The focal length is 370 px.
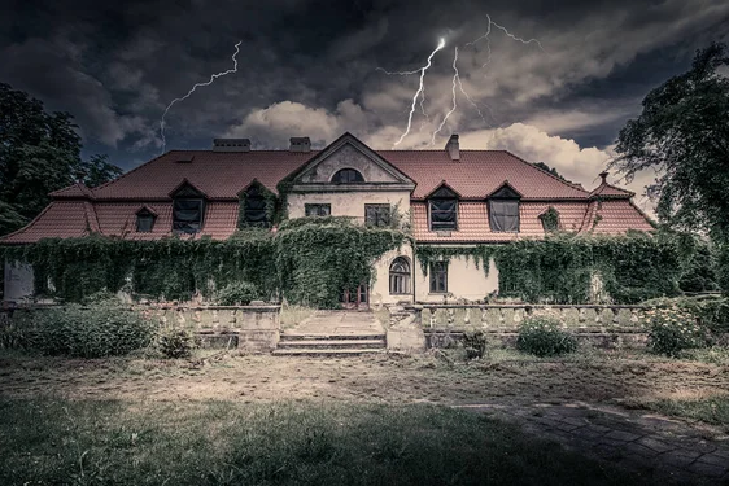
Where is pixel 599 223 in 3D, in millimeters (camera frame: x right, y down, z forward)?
(12646, -1041, 20247)

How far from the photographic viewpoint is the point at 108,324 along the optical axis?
9967 millimetres

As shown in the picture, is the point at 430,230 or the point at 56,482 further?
the point at 430,230

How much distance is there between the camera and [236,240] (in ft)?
65.6

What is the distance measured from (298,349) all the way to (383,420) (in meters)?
5.98

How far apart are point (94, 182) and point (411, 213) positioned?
23364mm

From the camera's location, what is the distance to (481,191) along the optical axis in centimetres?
2202

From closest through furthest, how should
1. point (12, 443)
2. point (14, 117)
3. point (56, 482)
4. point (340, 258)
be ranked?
point (56, 482)
point (12, 443)
point (340, 258)
point (14, 117)

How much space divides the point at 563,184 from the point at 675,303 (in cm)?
1237

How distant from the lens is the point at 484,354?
987 centimetres

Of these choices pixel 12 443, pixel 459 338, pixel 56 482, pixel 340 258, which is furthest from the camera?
pixel 340 258

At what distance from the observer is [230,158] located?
24906mm

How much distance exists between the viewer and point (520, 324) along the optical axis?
11003 millimetres

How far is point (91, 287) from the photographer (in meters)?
19.5

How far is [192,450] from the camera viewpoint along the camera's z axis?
14.2 feet

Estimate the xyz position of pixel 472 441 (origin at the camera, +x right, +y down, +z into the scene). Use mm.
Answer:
(1321, 2419, 4542)

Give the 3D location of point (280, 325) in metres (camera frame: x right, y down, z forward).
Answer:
(-2.81, 2.79, 12.52)

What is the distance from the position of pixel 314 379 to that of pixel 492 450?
456cm

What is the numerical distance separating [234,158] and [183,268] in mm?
8532

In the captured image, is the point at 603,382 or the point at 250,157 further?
the point at 250,157

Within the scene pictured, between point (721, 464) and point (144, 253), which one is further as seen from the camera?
point (144, 253)

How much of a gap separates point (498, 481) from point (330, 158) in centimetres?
1911

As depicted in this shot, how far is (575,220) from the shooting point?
20.9 meters
